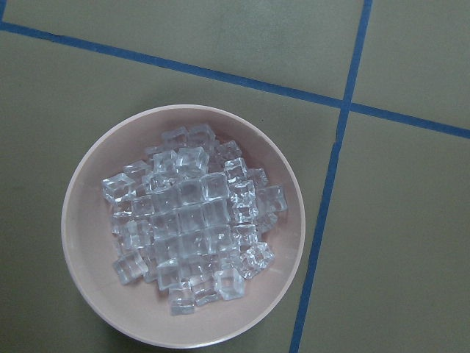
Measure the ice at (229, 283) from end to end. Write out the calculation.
Actual size ≈ 3.0 cm
Endpoints: (229, 268), (229, 299)
Apparent size = 299 − 268 = 31 px
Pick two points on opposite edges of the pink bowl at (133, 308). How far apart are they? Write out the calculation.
Actual size ≈ 20.1 cm
Endpoints: (62, 226), (304, 226)
Apparent size = 304 − 62 = 242 px
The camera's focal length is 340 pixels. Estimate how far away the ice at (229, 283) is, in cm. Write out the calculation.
Distance from the camera = focal length × actual size ÷ apparent size = 340 × 3.0 ÷ 31 = 32.9 cm
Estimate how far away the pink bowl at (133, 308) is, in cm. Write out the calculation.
Distance from the camera = focal length × actual size ÷ apparent size = 340 × 20.1 ÷ 242 = 28.2 cm
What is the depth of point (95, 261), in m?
0.309
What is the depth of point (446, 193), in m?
0.391
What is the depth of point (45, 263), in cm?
37.1
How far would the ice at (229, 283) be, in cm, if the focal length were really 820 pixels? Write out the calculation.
Distance from the camera = focal length × actual size ÷ apparent size = 820 × 3.0 ÷ 31 = 79.4 cm
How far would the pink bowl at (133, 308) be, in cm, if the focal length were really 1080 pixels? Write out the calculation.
Distance from the camera = focal length × actual size ÷ apparent size = 1080 × 20.1 ÷ 242 = 89.7 cm
